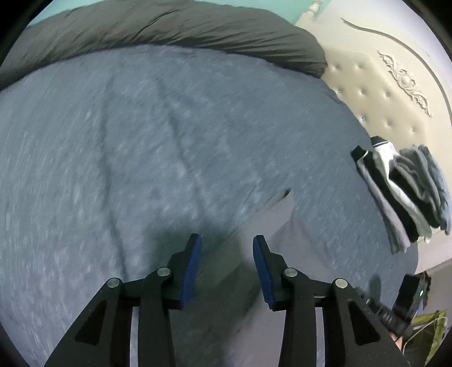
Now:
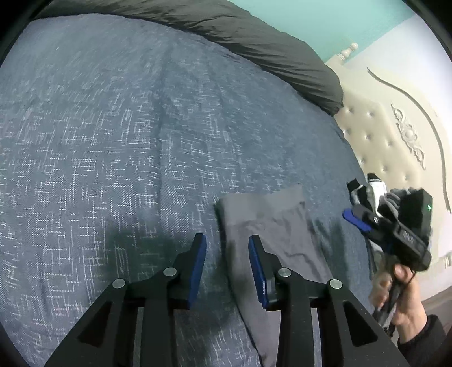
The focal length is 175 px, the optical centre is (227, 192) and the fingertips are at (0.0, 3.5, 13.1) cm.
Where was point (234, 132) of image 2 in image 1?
[193, 156]
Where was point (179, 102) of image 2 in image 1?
[124, 148]
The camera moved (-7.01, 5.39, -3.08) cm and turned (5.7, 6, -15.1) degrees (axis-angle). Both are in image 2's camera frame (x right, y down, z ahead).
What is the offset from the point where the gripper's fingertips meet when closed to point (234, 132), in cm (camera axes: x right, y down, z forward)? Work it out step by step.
In image 1: (193, 156)
Lens distortion: small
Corrected for the turn = (193, 156) rotated by (-5.7, -6, 15.1) degrees = (183, 163)
Disparity in x = 183 − 234 = -51 px
Pixels from centre = 183 − 227 = -44 px
Depth = (focal length × move right − pixels from centre × move ahead) ÷ disparity = (175 × (-7.01) − (-44) × (-3.08)) ÷ (-51) = (-1226.75 − 135.52) ÷ (-51) = -1362.27 ÷ (-51) = 26.7 cm
Right of the camera ≈ 1.2 cm
Down from the camera ≈ -9.6 cm
From the fingertips = (right, down, depth) − fingertips = (1.2, -9.6, 26.7) − (0.0, 3.5, 13.1) = (1.2, -13.1, 13.6) cm
Between the fingers? no
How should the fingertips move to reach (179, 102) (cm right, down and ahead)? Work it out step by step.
In image 1: (124, 148)
Lens distortion: too large to triangulate
Depth by eye ≈ 21.9 cm
Right of the camera ≈ -6.9 cm
Down from the camera ≈ -13.0 cm
From the fingertips = (right, down, depth) − fingertips = (-6.9, -13.0, 21.9) − (0.0, 3.5, 13.1) = (-6.9, -16.5, 8.8) cm
Between the fingers? no
